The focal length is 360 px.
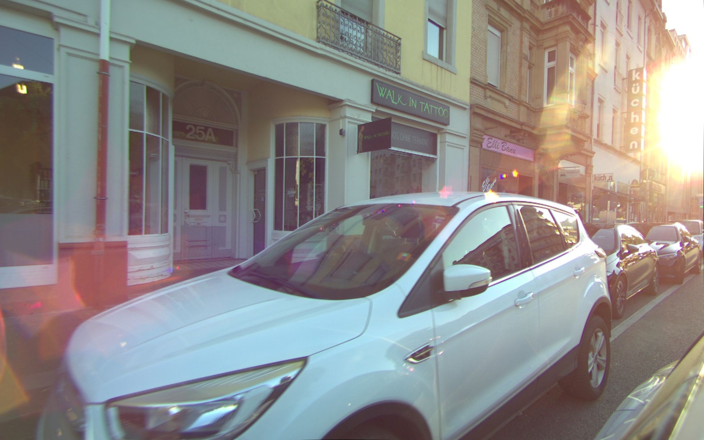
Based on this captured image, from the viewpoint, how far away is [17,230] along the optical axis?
454 centimetres

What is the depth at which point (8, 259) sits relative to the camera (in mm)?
4488

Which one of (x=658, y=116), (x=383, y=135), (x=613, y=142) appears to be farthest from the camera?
(x=658, y=116)

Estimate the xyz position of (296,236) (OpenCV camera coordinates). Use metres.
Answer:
(-0.38, 0.15, 2.77)

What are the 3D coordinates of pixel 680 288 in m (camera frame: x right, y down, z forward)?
(7.20, 1.50, 7.86)

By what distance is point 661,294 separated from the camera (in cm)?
713

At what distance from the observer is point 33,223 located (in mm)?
4641

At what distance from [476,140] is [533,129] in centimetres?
369

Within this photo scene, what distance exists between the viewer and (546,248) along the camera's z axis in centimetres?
313

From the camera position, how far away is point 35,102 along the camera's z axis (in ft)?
15.3

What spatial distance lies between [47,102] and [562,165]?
16612mm

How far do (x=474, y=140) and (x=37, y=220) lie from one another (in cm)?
1027

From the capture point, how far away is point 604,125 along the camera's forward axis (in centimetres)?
1982

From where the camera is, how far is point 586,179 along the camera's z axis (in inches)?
693

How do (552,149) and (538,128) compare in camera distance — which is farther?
(552,149)

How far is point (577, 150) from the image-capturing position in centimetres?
1453

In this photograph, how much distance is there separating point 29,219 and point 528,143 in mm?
13992

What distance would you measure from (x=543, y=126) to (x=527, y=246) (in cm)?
1217

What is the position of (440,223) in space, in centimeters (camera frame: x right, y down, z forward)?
(52, 4, 205)

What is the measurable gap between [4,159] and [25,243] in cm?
516

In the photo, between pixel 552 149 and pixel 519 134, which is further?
pixel 552 149

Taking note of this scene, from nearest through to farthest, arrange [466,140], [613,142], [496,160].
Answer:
[466,140], [496,160], [613,142]
